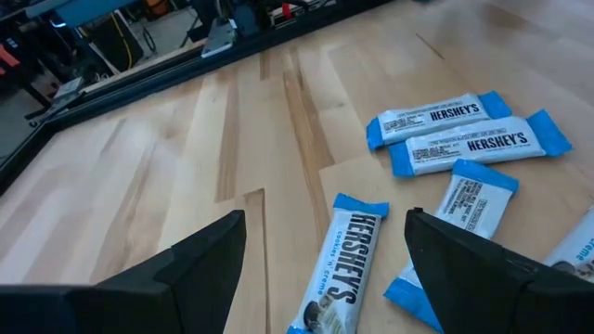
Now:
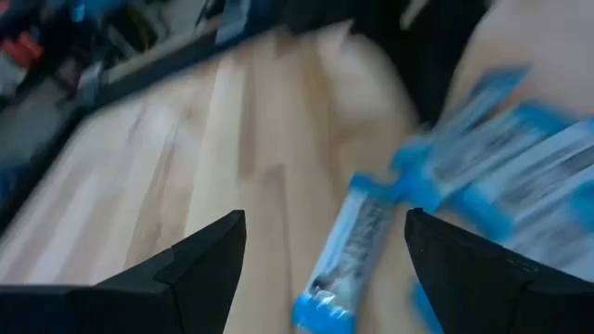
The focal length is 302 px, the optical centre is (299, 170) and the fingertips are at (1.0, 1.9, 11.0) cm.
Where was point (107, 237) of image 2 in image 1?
[69, 259]
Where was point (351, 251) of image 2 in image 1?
[341, 277]
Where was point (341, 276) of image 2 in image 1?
[332, 303]
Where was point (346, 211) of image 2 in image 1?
[333, 234]
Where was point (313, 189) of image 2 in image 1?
[296, 216]
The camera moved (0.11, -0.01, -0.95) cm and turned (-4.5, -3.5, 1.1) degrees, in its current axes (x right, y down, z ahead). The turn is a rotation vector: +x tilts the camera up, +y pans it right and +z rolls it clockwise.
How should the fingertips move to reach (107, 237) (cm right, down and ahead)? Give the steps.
Same point in image 1: (69, 259)
Lens distortion: small
Corrected for the turn = (69, 259) rotated by (4.5, 3.5, -1.1) degrees = (102, 235)
Shift in x = 102 - 107 = -5 px, too small to triangulate
Estimated depth ≈ 27.4 cm
Right of the camera ≈ -17.7 cm
Down from the camera ≈ 6.1 cm
From the fingertips = (right, down, depth) - fingertips = (-17.7, 6.1, 27.4) - (1.0, 1.9, 11.0) = (-18.7, 4.2, 16.4) cm
Between the fingers? no
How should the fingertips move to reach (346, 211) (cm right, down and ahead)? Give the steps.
Same point in image 1: (333, 234)
Lens distortion: small
Corrected for the turn = (333, 234) rotated by (4.5, 3.5, -1.1) degrees = (352, 209)
Shift in x = 352 - 346 = 6 px, too small to triangulate
Estimated depth ≈ 18.5 cm
Right of the camera = (x - centre x) * depth / focal length = (346 - 299) * 18.5 / 302 = 2.9 cm
Down from the camera = (y - centre y) * depth / focal length = (211 - 170) * 18.5 / 302 = 2.5 cm
From the fingertips = (right, down, depth) - fingertips = (2.9, 2.5, 18.5) - (1.0, 1.9, 11.0) = (1.9, 0.6, 7.5) cm
Between the fingers? no
